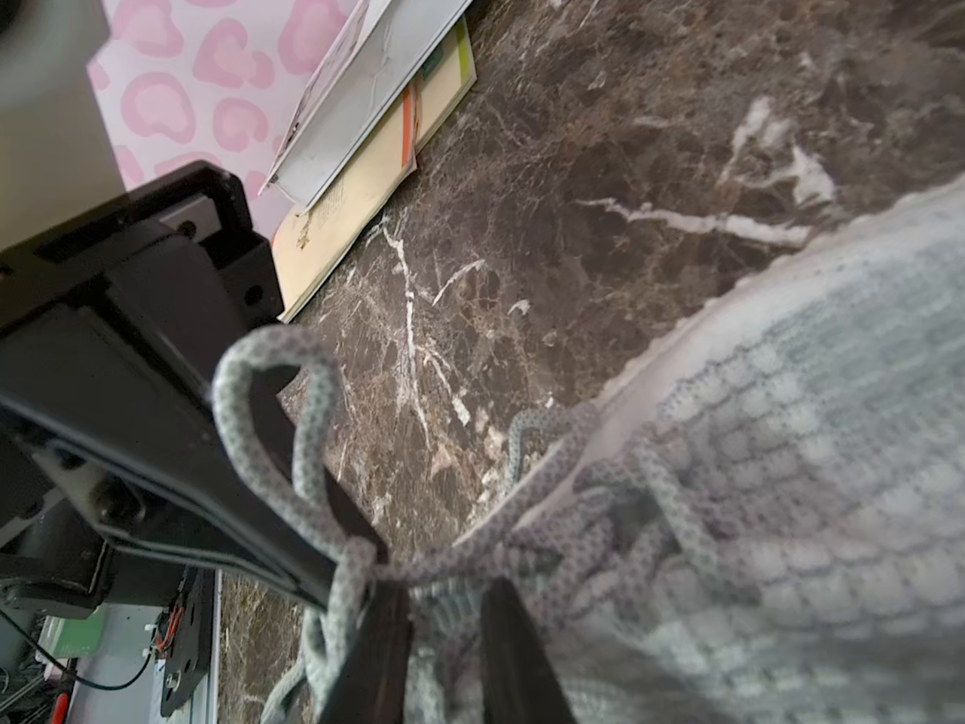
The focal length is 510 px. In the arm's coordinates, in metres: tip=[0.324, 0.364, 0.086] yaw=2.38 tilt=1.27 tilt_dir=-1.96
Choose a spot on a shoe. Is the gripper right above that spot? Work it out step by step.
Shoe: pixel (893, 458)
Where the gripper would land: (438, 613)
Offset right in the picture ≈ 0.067 m
Offset up in the picture ≈ 0.022 m
Picture right, in the arm's axes = (cos(yaw), sin(yaw)) = (cos(2.38), sin(2.38)) = (-0.724, 0.690)
Picture up, in the arm's axes = (-sin(yaw), cos(yaw)) = (-0.690, -0.724)
Move = offset right * picture right + offset up * picture up = 0.067 * (-0.724, 0.690) + 0.022 * (-0.690, -0.724) = (-0.064, 0.030) m
Target = tip + move = (0.324, 0.364) + (-0.064, 0.030) = (0.260, 0.394) m
Length of the move = sqrt((-0.064)^2 + 0.030^2) = 0.071 m
Lined up (within 0.02 m)? 0.071 >= 0.02, so no
